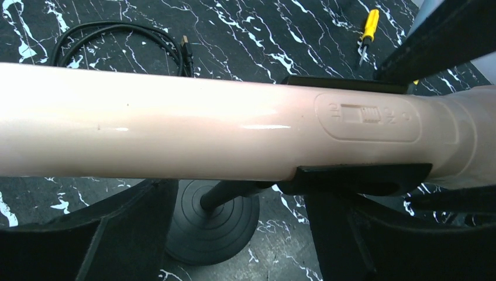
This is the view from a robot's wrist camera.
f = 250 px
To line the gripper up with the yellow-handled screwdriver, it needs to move 231 mm right.
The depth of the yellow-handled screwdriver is 443 mm.
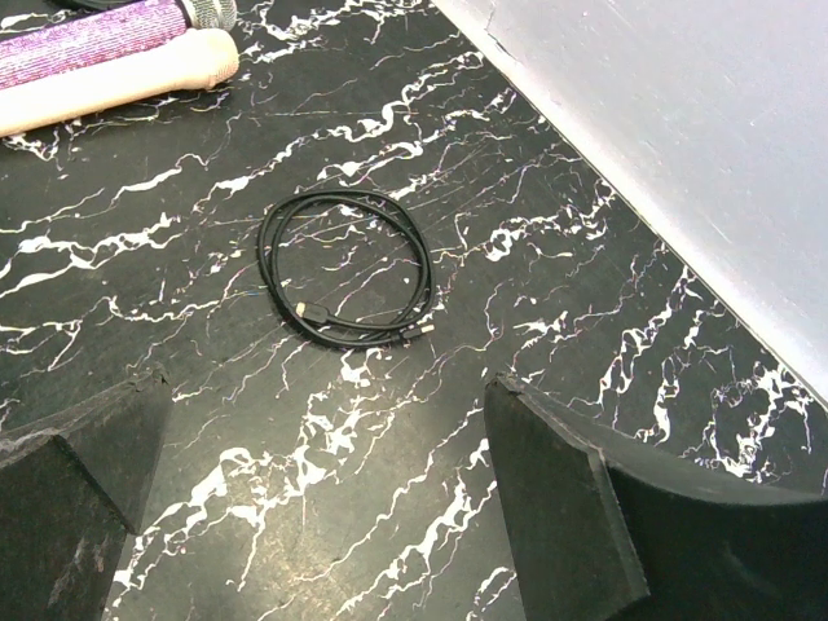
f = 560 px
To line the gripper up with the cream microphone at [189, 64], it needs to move 127 mm left.
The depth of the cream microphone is 476 mm.
